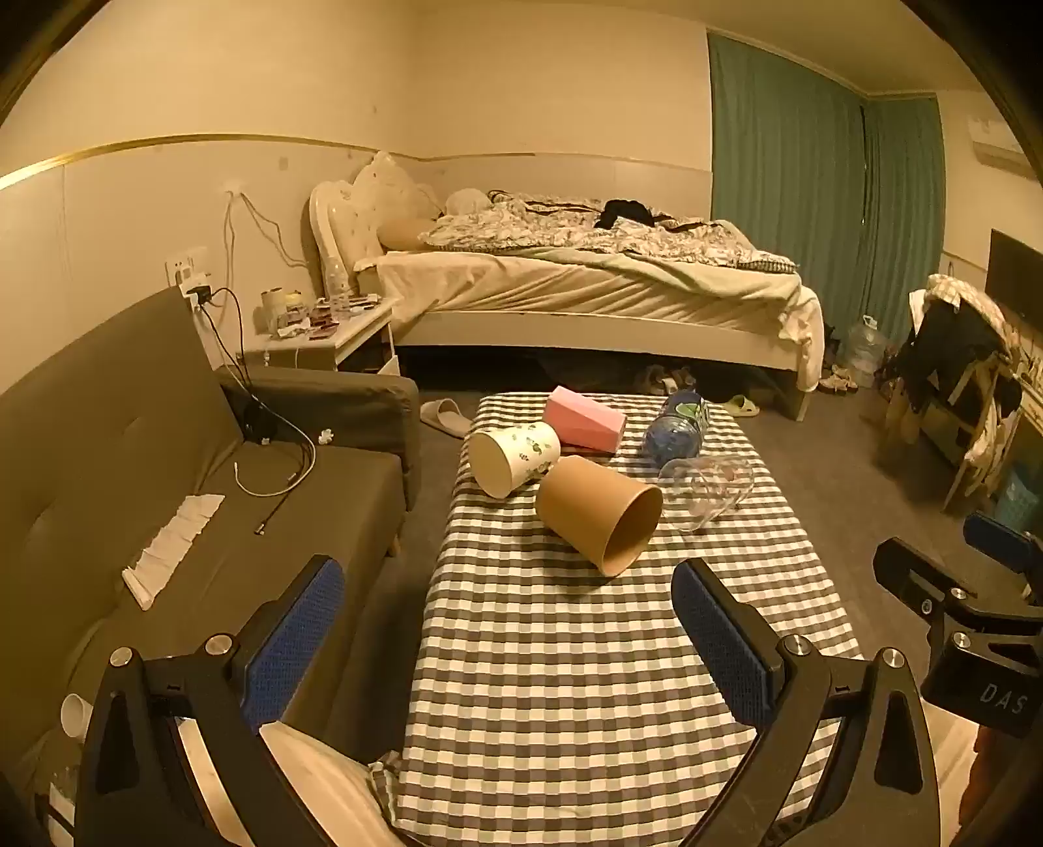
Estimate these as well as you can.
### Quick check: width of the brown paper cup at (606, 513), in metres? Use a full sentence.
Measured across, the brown paper cup at (606, 513) comes to 0.074 m.

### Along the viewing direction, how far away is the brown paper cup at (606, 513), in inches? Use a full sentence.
In this image, the depth of the brown paper cup at (606, 513) is roughly 12.0 in.

